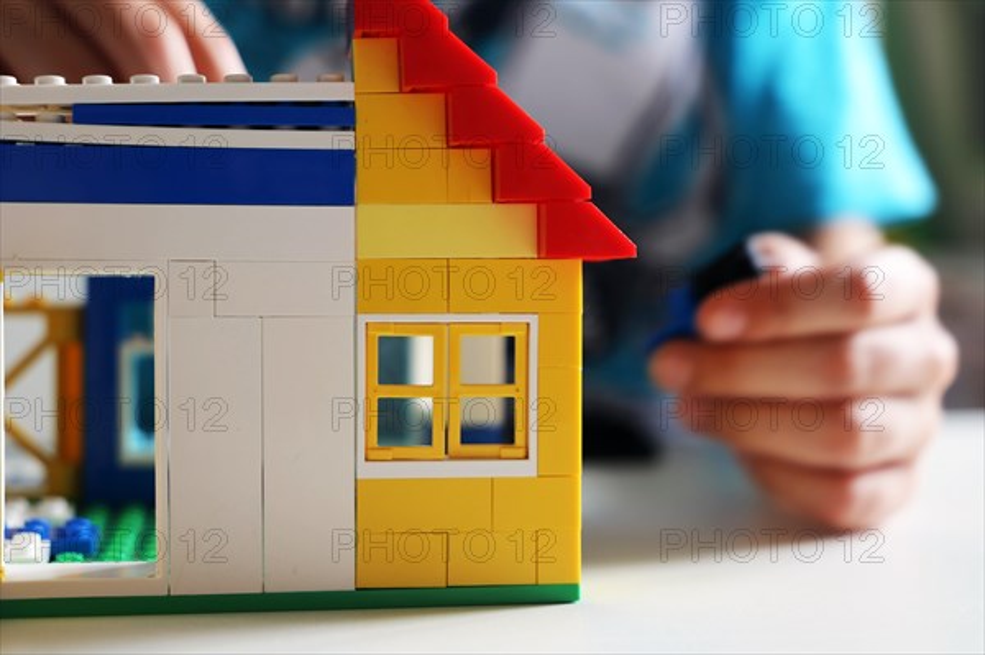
> Looking at this photo, what's the depth of the dark blue toy piece at pixel (220, 117), in cm? Roughly is fine. Number only.
32
> Distance between the red building block at pixel (580, 233) and the dark blue toy piece at pixel (220, 117) please
Report lengths in cm. Roughly is fine. Number only.
7
> Now find how far the white building block at pixel (309, 453) is from the orange building block at pixel (424, 504). Report lengths in cm. Roughly is fine. Number only.
2
> Check whether the distance from the camera to the white building block at pixel (309, 453) is below 46 centimeters. Yes or no?
yes
